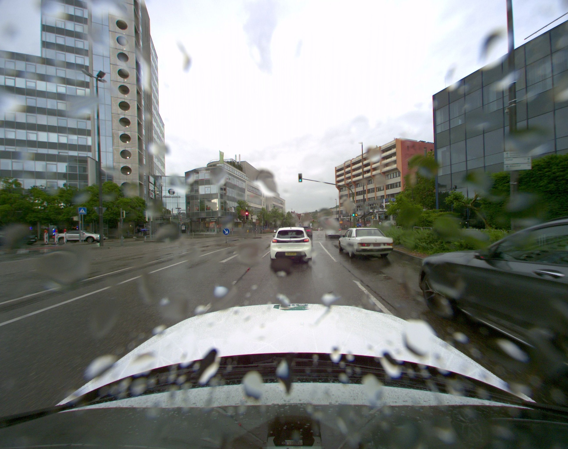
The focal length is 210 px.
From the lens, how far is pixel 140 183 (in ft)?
161

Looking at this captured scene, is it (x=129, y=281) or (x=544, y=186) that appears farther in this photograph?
(x=544, y=186)

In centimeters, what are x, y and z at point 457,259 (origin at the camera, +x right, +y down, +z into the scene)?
(245, 52, 308)

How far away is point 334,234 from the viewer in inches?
908

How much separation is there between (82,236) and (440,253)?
27212 mm

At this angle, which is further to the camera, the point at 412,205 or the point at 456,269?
the point at 412,205

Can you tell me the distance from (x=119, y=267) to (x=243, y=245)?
9.47m

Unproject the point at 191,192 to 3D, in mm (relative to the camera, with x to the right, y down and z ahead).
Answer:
(-24557, -7706, 53889)

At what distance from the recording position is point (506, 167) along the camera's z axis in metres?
7.15

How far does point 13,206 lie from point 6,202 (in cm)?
199

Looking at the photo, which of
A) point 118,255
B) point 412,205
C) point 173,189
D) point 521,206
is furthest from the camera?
point 173,189

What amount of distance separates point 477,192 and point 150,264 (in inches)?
657

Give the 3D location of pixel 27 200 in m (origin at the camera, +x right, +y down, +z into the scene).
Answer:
(-44.04, -3.78, 35.89)

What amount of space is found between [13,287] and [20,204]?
154ft

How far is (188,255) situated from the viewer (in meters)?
11.0

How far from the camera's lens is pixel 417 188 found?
40.1 m

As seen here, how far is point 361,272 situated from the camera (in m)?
8.48

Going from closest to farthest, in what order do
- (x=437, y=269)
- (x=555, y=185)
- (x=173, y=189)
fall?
(x=437, y=269), (x=555, y=185), (x=173, y=189)

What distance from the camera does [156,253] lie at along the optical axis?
1192 centimetres

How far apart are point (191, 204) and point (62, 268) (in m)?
59.3

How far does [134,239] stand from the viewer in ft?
102

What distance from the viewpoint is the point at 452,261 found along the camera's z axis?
3202mm

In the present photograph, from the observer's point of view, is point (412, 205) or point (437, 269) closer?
point (437, 269)
